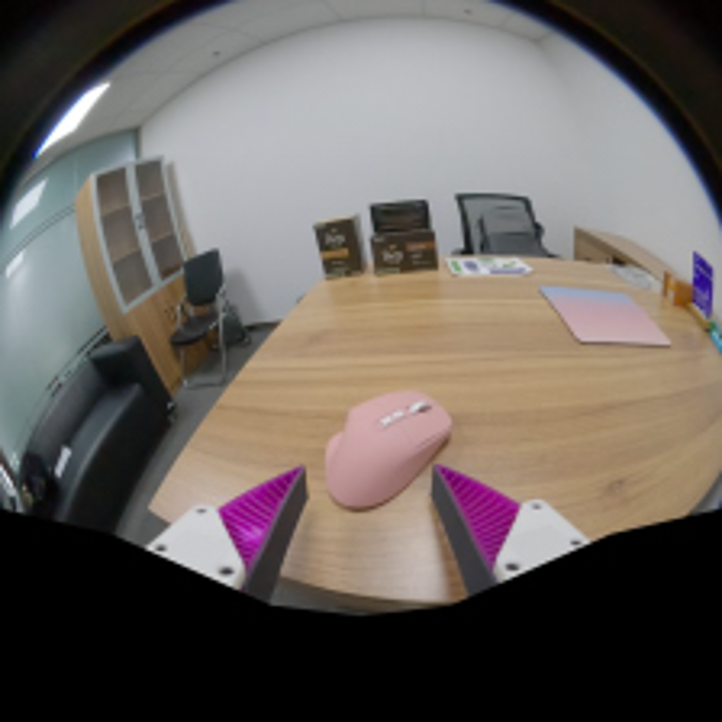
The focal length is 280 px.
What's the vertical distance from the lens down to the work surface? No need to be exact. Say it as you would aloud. twenty-one centimetres
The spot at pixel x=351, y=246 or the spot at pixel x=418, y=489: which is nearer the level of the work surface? the spot at pixel x=418, y=489
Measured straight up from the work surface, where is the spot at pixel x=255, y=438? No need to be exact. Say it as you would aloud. zero centimetres
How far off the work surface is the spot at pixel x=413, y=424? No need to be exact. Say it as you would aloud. three centimetres
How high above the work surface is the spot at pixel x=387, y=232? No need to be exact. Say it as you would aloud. ten centimetres
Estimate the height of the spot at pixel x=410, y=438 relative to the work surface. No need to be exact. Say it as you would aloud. three centimetres
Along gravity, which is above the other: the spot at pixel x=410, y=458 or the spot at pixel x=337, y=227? the spot at pixel x=337, y=227
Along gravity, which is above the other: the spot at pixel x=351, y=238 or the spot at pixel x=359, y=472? the spot at pixel x=351, y=238
